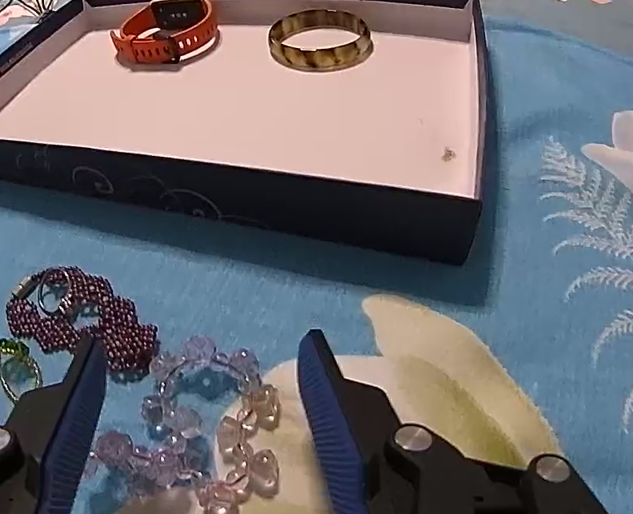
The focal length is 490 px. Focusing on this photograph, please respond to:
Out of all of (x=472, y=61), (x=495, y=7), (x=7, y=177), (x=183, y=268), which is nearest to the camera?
(x=183, y=268)

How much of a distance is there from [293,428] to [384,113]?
156 millimetres

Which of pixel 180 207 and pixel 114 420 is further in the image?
pixel 180 207

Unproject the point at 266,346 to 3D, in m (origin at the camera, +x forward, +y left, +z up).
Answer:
(0.158, 0.016, -0.029)

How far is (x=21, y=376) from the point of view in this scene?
150 millimetres

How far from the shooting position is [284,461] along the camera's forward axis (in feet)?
0.44

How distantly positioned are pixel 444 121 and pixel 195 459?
18.1 centimetres

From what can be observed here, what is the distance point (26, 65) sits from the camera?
28.6 cm

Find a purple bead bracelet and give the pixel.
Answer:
[80,313]

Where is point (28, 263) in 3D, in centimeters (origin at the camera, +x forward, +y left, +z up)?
(18.4, 12.2, -0.4)

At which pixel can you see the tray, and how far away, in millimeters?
(198, 185), 178 millimeters

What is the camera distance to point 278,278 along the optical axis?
0.17m

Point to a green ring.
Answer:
(14, 352)

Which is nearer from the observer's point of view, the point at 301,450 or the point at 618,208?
the point at 301,450

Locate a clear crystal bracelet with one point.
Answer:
(204, 420)

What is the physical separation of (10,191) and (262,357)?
165mm

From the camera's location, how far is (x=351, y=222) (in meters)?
0.17

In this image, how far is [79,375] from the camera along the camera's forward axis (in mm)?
93

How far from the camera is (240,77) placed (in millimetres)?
261

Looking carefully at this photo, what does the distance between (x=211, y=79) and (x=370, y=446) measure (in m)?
0.23

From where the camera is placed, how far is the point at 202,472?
131 mm
